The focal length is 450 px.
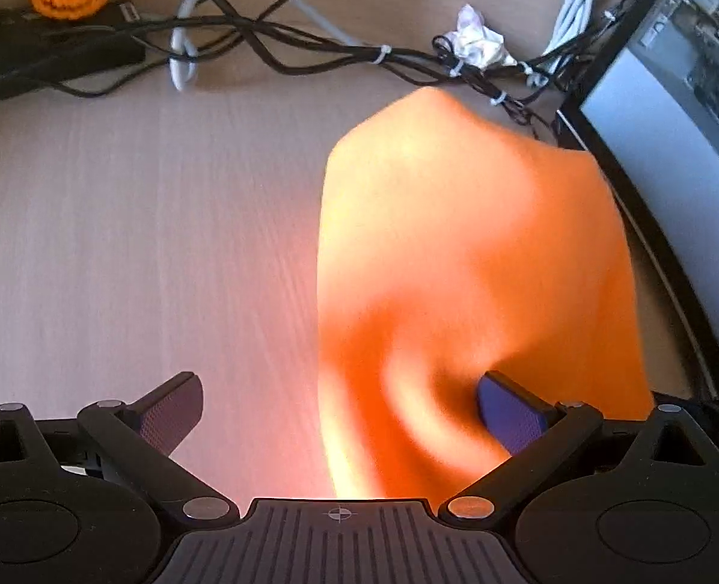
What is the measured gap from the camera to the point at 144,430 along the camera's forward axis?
8.9 cm

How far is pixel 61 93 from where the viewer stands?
220 millimetres

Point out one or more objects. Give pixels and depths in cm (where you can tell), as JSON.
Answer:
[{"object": "dark screen", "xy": [709, 160], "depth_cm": 25.5}, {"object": "orange cloth", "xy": [463, 256]}, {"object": "wooden desk", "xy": [96, 245], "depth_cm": 18.6}]

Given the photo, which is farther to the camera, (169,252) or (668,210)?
(668,210)

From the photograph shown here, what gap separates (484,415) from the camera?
0.127 metres

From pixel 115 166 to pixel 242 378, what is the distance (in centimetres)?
13.4

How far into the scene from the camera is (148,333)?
17.6cm

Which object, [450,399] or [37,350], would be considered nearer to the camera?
[450,399]

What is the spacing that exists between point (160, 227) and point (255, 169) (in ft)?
0.214

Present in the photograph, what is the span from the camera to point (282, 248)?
0.221m

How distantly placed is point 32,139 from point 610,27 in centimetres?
47.5

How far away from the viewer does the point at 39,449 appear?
65mm

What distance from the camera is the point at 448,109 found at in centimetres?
16.3

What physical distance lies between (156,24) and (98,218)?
0.108 metres

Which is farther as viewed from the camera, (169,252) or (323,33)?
(323,33)

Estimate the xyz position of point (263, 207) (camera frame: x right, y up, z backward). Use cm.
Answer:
(-5.0, 4.4, -22.9)

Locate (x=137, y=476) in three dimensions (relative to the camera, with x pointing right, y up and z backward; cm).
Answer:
(-3.7, -3.2, -6.5)

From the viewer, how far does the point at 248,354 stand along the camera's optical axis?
0.616ft
